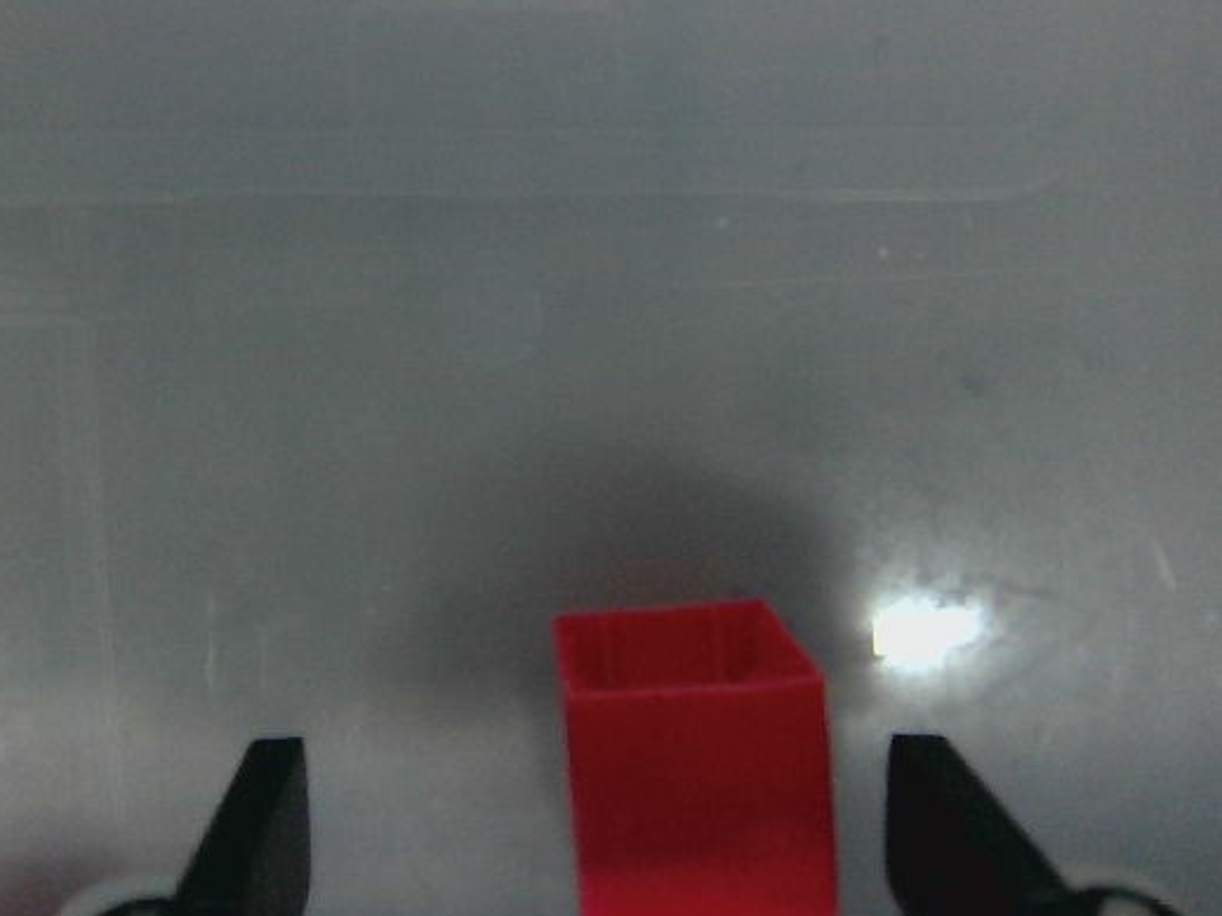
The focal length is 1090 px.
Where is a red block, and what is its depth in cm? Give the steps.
Position in the image: (693, 702)
Edge pixels: (570, 783), (830, 763)
Span in pixels = sqrt((830 - 570)^2 + (783 - 763)^2) = 261 px
Actual span ≈ 3.1 cm
Distance from the camera = focal length * actual span / span in pixels = 1090 * 3.1 / 261 = 12.9 cm
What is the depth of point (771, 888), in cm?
13.2
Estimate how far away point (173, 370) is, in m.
0.164
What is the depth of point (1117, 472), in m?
0.170
